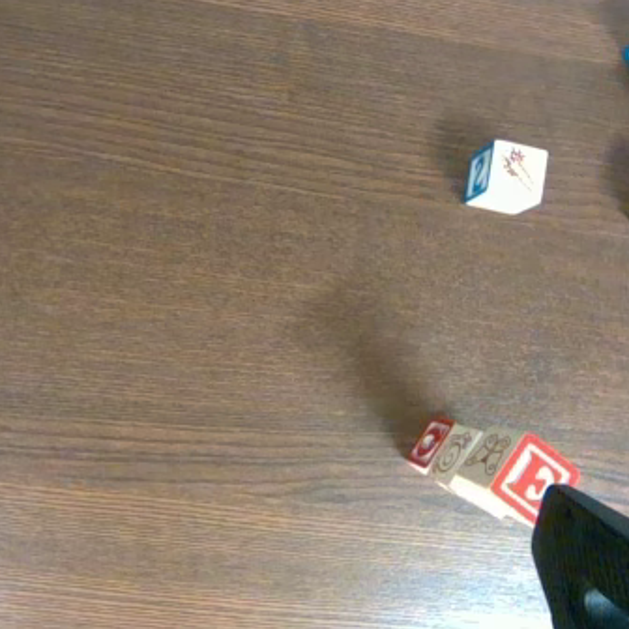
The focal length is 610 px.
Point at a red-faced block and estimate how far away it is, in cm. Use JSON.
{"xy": [420, 457], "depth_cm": 32.1}
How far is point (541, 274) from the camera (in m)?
0.35
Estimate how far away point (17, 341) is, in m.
0.33
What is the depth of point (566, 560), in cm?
8.7
